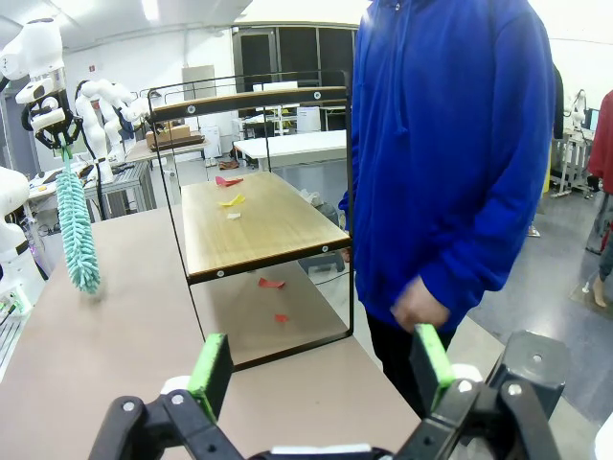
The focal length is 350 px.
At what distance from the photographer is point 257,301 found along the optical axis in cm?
59.6

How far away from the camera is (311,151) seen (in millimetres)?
1881

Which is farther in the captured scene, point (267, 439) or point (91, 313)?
point (91, 313)

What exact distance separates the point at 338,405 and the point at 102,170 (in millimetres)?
2289

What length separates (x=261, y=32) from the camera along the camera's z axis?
19.314 feet

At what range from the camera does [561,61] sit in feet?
13.941

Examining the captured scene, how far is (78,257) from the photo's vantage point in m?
0.566

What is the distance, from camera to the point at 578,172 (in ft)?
11.139

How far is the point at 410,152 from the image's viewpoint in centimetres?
46.5

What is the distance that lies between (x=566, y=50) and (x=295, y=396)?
679.4 cm

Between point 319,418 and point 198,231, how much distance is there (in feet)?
0.979

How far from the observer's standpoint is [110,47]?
464.9 cm

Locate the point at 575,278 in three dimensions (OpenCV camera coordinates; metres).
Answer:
(1.817, 0.272, 1.824)

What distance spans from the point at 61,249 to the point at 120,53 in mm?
4494

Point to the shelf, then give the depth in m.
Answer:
(260, 225), 0.480 m

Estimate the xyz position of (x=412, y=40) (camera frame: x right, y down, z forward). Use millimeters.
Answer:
(146, -275, 409)

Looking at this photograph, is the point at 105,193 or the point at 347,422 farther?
the point at 105,193

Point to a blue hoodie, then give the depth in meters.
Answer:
[450, 163], 0.420 meters
